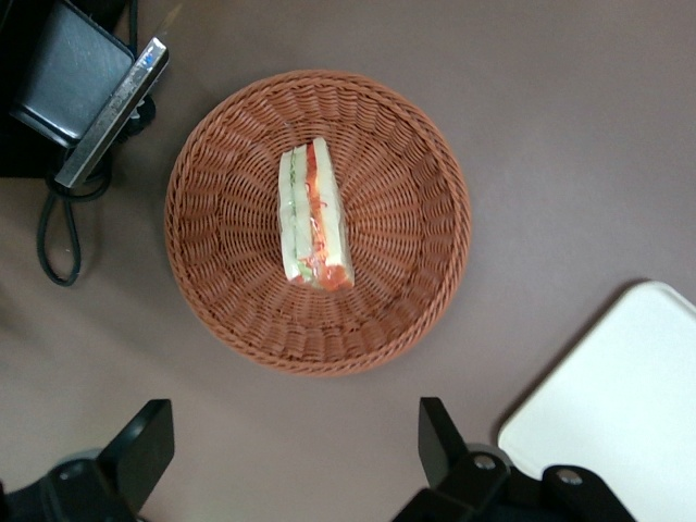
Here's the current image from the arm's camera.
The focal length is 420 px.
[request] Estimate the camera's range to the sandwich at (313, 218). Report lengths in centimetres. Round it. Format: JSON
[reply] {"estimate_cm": 35}
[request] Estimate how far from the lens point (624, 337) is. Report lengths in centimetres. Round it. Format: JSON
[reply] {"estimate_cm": 47}
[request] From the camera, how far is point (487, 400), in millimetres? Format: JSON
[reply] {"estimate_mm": 493}
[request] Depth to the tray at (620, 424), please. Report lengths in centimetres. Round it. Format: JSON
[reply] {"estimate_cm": 49}
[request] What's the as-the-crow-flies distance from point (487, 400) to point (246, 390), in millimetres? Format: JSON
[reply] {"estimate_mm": 285}
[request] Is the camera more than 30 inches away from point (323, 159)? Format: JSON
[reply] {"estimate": false}
